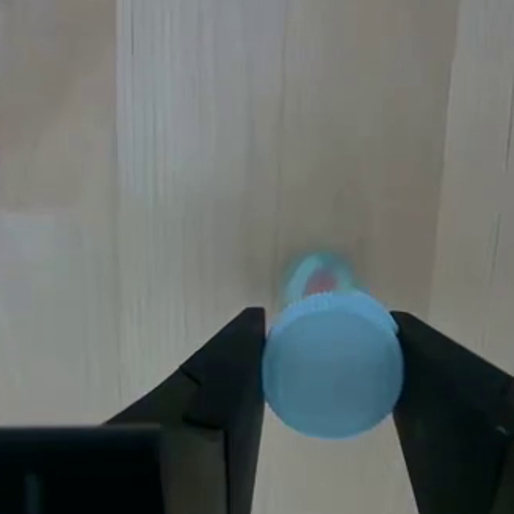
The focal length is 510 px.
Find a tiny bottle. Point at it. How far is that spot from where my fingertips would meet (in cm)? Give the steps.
Where the fingertips would meet: pixel (333, 336), depth ≈ 11.0 cm
Tiny bottle: pixel (328, 372), depth ≈ 8.7 cm
Ahead = object depth - fingertip depth = 8.7 - 11.0 = -2.3 cm
Right of the fingertips ≈ -0.3 cm
Down from the fingertips ≈ 0.2 cm
Total distance = √(ahead² + right² + down²) = √((-2.3)² + (-0.3)² + 0.2²) = 2.3 cm
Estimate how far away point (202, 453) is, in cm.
5.1
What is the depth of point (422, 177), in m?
0.145
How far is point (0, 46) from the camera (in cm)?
13.9
